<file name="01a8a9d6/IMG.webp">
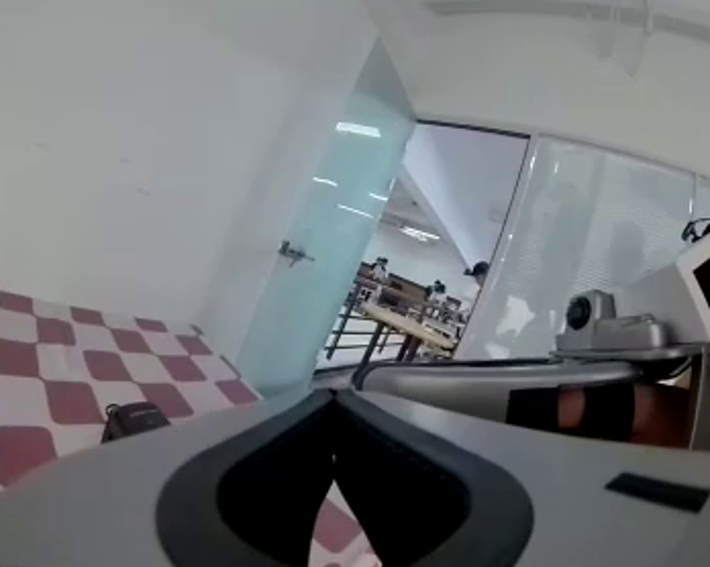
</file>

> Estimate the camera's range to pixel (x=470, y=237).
Approx. 279.6 cm.
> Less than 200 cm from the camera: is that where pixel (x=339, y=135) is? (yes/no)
Yes.
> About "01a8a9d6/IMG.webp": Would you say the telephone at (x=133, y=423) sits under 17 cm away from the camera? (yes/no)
No.
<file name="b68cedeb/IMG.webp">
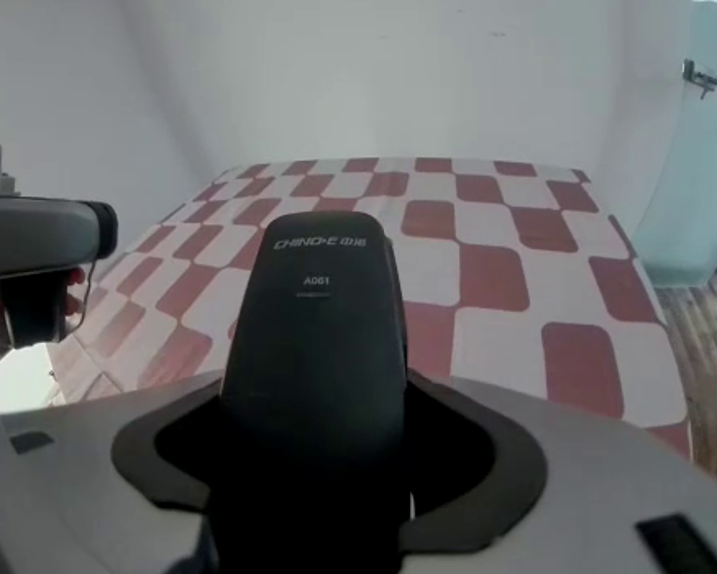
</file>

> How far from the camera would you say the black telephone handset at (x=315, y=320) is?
Approx. 9.9 cm.
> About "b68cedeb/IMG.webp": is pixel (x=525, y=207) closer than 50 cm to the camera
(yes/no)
Yes.
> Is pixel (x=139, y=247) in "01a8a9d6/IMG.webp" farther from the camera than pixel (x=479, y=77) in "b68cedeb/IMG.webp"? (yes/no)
Yes.
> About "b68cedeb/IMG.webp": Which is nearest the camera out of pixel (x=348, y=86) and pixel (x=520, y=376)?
Pixel (x=520, y=376).
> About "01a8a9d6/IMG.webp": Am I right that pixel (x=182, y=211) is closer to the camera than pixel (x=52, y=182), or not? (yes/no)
No.
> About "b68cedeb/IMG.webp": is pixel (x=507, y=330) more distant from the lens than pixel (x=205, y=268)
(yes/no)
No.
